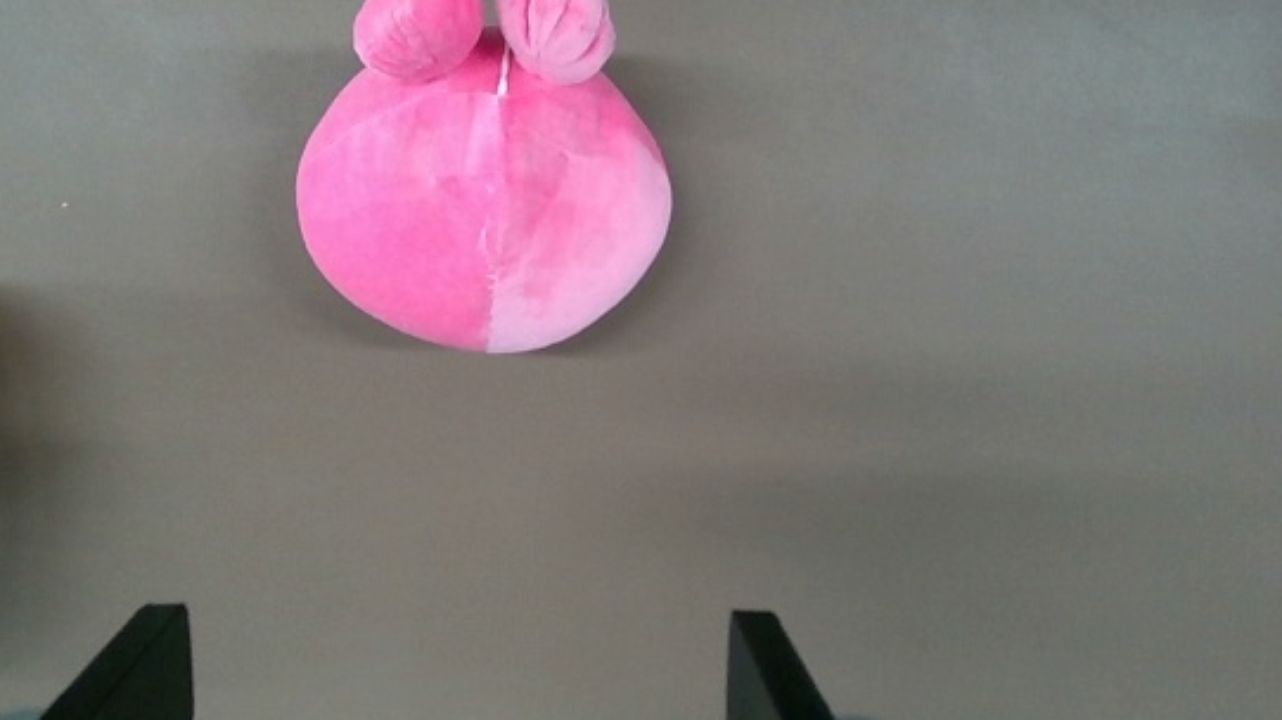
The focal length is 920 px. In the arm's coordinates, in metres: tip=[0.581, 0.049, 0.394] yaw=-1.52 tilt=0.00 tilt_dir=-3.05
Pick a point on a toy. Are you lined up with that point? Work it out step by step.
Toy: pixel (484, 188)
Going straight down, the gripper lands at: (502, 350)
Gap right in the image ≈ -0.006 m
Gap up in the image ≈ 0.080 m
Image right, in the arm's axes = (cos(yaw), sin(yaw)) = (cos(-1.52), sin(-1.52)) = (0.051, -0.999)
Image up, in the arm's axes = (-sin(yaw), cos(yaw)) = (0.999, 0.051)
Move = gap right × image right + gap up × image up = -0.006 × (0.051, -0.999) + 0.080 × (0.999, 0.051) = (0.080, 0.010) m
Goal = tip + move = (0.581, 0.049) + (0.080, 0.010) = (0.661, 0.059) m
Distance to move = √(0.080² + 0.010²) = 0.081 m
Lined up (within 0.02 m)? 0.081 ≥ 0.02, so no
